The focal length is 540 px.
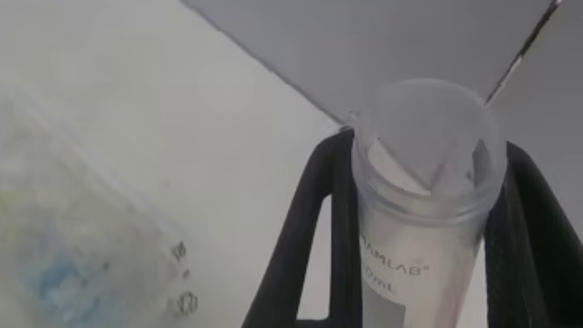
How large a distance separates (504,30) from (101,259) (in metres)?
0.303

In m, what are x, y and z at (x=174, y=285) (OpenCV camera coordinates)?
(-0.080, 0.086, 0.392)

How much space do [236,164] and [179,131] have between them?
0.179 ft

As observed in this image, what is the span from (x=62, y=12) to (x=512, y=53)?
15.80 inches

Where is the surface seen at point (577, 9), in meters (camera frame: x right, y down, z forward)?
(0.137, -0.075, 0.242)

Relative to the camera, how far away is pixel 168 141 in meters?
0.452

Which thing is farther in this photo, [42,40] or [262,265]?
[42,40]

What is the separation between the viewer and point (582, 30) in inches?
9.74

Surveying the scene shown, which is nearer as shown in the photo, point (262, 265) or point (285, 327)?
point (285, 327)

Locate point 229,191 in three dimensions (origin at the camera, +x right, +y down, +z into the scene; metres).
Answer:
(-0.046, 0.022, 0.432)

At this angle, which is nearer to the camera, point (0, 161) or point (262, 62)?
point (0, 161)

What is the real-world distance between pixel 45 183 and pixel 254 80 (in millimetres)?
182

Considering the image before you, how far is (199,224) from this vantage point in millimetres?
417

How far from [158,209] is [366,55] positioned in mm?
193

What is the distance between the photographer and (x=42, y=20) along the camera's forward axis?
0.507 metres

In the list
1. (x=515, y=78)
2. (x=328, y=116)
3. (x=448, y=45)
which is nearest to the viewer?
(x=515, y=78)

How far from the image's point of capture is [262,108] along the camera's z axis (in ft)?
1.550

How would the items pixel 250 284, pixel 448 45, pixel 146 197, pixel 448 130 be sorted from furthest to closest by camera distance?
pixel 146 197 → pixel 250 284 → pixel 448 45 → pixel 448 130

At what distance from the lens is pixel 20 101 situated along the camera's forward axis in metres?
0.456

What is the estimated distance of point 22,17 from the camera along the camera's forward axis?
0.507 m

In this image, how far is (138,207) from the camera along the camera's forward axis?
1.377 ft

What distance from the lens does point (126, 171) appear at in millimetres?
436

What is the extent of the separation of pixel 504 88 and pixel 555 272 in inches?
9.80
